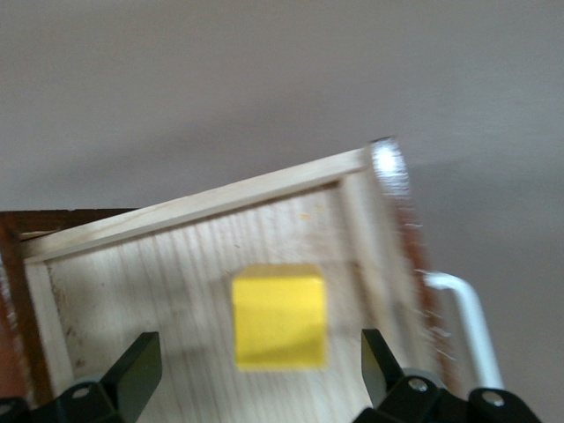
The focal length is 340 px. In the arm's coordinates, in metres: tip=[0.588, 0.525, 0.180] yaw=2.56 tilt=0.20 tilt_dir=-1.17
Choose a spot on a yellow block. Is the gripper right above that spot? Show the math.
Yellow block: at (278, 299)
Spot straight below the gripper: (273, 317)
Error right in the picture ≈ 0.004 m
Error up in the picture ≈ 0.011 m
Picture right, in the arm's axes = (cos(yaw), sin(yaw)) = (cos(2.56), sin(2.56)) = (-0.836, 0.549)
Picture up, in the arm's axes = (-sin(yaw), cos(yaw)) = (-0.549, -0.836)
Move = error right × picture right + error up × picture up = 0.004 × (-0.836, 0.549) + 0.011 × (-0.549, -0.836) = (-0.009, -0.007) m
Goal = tip + move = (0.588, 0.525) + (-0.009, -0.007) = (0.579, 0.518) m
Length of the move = √((-0.009)² + (-0.007)²) = 0.011 m
Lined up (within 0.02 m)? 0.011 < 0.02, so yes
